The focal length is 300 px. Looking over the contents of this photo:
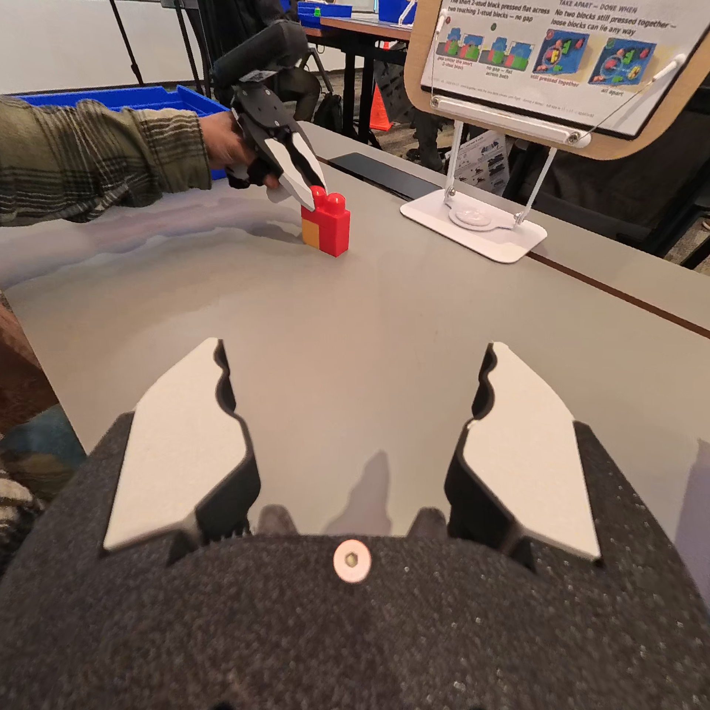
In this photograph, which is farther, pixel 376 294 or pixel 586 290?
pixel 586 290

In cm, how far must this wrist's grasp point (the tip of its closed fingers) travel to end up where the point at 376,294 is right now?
25.7

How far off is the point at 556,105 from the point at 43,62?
17.638ft

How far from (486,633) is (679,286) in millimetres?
634

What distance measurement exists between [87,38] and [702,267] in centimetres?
613.8

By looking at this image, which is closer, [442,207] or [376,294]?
[376,294]

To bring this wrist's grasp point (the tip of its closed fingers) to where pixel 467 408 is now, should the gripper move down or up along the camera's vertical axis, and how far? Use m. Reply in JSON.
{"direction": "down", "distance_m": 0.061}

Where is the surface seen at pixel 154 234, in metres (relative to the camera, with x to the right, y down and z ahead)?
(-0.299, -0.180, 0.443)

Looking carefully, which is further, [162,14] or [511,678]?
[162,14]

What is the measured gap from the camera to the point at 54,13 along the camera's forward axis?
3074 millimetres

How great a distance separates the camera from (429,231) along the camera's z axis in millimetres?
504

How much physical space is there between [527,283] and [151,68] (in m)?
5.575

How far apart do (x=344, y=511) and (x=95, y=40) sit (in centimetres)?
560.4

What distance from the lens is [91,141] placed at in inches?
12.61

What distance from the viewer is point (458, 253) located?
467 mm

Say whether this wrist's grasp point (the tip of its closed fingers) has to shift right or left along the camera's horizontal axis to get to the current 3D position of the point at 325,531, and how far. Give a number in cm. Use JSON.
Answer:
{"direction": "left", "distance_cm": 2.1}

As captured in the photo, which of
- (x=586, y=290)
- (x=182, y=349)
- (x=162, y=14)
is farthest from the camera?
(x=162, y=14)

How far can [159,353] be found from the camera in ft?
1.006

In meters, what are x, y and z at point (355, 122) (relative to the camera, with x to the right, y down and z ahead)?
(0.005, -2.222, 2.853)

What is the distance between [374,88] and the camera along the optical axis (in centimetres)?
304.4

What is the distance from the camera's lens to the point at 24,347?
0.716 meters

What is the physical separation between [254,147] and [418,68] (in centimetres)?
28.1

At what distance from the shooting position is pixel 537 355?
0.340 meters

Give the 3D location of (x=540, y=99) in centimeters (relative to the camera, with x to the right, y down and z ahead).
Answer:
(22.7, -31.2, 36.4)

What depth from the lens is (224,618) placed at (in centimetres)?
4.3

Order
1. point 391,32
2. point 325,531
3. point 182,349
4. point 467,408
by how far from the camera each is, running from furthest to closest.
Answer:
point 391,32 > point 182,349 > point 467,408 > point 325,531

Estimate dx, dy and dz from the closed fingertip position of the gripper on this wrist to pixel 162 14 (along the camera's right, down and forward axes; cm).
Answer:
(-229.6, -404.8, 341.1)
